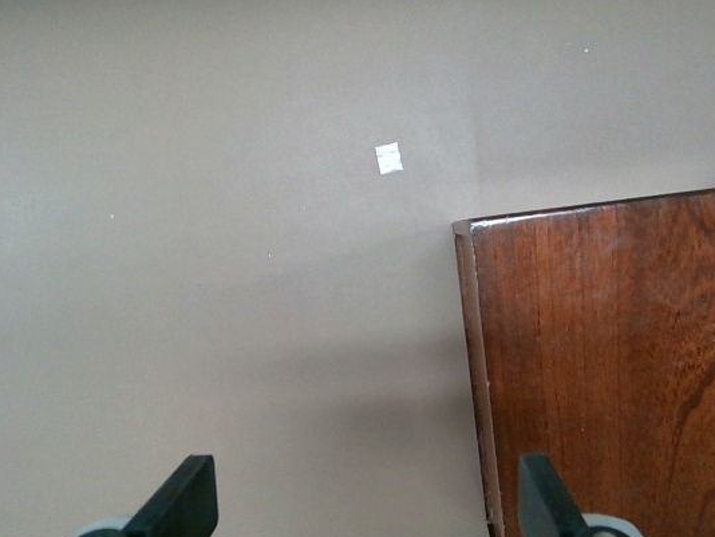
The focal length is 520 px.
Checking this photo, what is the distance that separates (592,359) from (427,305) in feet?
0.76

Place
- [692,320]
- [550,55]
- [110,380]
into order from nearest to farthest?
[692,320] < [550,55] < [110,380]

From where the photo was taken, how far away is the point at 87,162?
22.89 inches

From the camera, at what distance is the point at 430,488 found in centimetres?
56.3

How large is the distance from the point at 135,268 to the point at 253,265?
133 mm

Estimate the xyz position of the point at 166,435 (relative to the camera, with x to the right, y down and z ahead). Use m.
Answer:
(-0.216, 0.190, 0.593)

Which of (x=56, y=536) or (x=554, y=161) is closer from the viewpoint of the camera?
(x=554, y=161)

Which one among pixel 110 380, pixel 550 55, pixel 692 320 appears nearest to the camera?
pixel 692 320

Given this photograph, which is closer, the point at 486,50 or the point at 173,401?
the point at 486,50

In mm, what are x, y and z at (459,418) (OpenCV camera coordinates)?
(112, 163, 554)

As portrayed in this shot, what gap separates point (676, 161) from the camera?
51.2 cm

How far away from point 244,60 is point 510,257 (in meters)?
0.37

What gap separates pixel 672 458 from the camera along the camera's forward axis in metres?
0.34

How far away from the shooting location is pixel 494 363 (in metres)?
0.34

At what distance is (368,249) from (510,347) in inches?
9.52

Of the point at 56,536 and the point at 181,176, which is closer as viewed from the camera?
the point at 181,176

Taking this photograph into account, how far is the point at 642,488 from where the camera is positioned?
33.9cm

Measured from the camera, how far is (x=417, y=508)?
56.6 cm

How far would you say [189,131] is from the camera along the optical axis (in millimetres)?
566

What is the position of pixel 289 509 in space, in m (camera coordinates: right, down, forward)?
(-0.076, 0.273, 0.583)

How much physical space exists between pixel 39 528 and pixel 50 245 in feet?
1.09

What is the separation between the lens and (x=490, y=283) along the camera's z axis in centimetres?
34.0

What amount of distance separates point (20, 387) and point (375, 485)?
421 mm
